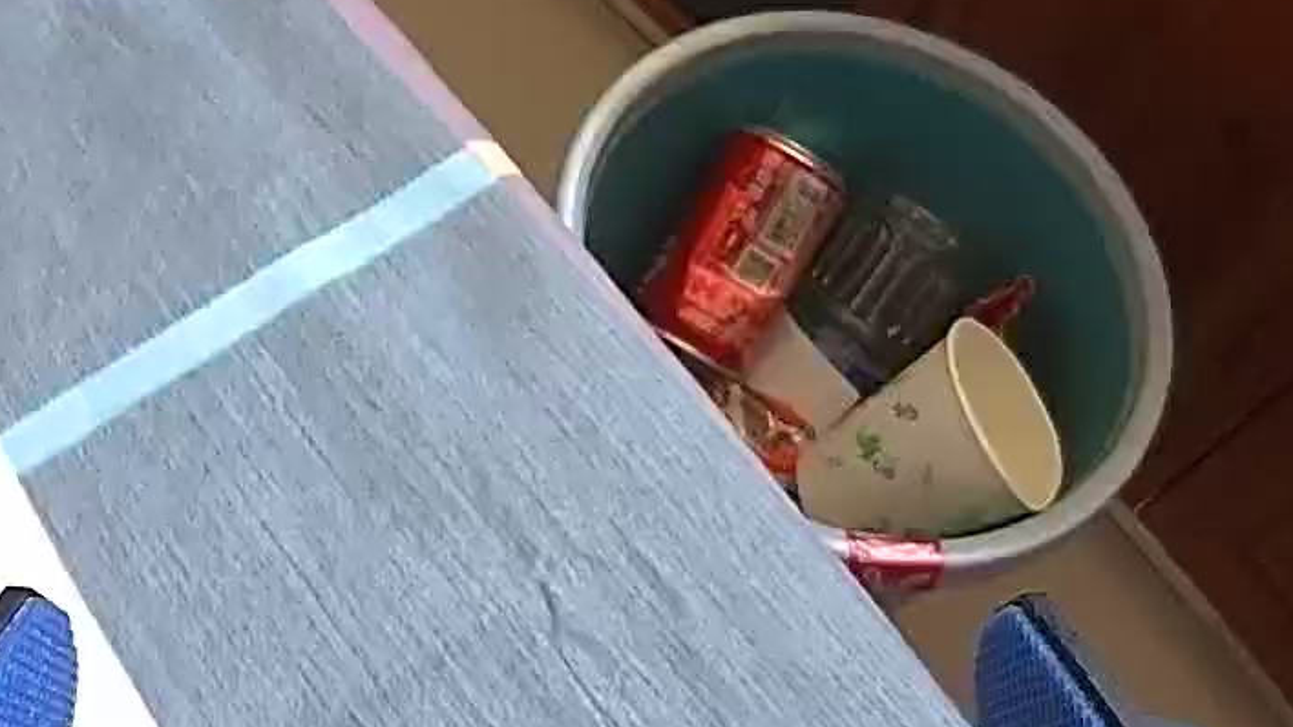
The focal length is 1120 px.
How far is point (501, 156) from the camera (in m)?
0.326
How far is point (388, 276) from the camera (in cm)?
30.3
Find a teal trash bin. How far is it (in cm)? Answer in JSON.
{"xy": [910, 112], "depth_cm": 45.1}
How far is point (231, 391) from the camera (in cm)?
28.3
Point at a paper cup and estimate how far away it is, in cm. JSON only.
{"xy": [950, 450], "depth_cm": 34.9}
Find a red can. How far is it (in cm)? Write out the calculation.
Position in the image: (767, 203)
Opposite edges: (687, 216), (796, 280)
Apparent size = sqrt((796 - 687)^2 + (280 - 216)^2) = 126 px
Physical size ≈ 5.1 cm
Depth = focal length * physical size / apparent size = 1120 * 5.1 / 126 = 45.3 cm
